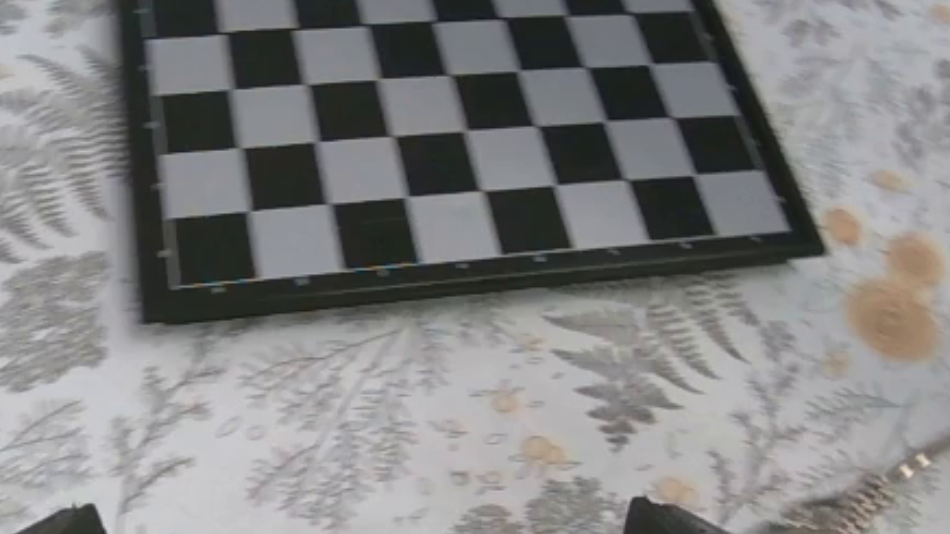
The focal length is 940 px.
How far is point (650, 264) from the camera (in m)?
0.42
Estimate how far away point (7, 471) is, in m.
0.37
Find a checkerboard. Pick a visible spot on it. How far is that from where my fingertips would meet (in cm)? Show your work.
Where the fingertips would meet: at (358, 525), depth ≈ 14.9 cm
Checkerboard: at (447, 114), depth ≈ 44.9 cm
Ahead = object depth - fingertip depth = 44.9 - 14.9 = 30.0 cm
Right of the fingertips ≈ 3.8 cm
Down from the fingertips ≈ -15.9 cm
Straight-line distance = √(ahead² + right² + down²) = √(30.0² + 3.8² + (-15.9)²) = 34.2 cm
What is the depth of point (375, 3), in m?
0.48
